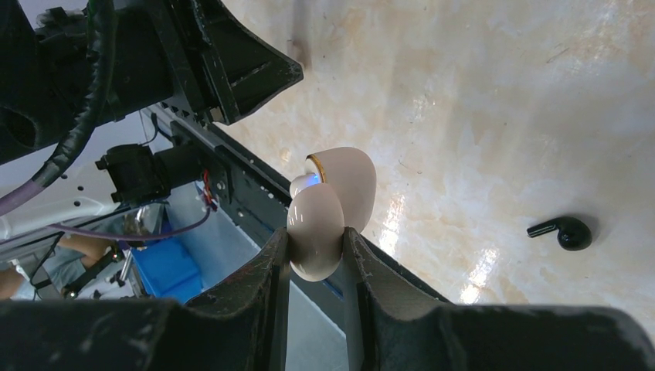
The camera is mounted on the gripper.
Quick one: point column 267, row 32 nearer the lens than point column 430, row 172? No
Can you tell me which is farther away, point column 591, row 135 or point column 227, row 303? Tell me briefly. Looks like point column 591, row 135.
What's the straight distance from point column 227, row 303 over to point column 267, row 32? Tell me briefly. About 11.8in.
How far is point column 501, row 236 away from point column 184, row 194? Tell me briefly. The distance is about 26.0in.
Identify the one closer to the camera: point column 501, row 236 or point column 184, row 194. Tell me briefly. The closer one is point column 501, row 236.
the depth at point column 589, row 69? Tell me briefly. It's 5.9in away.
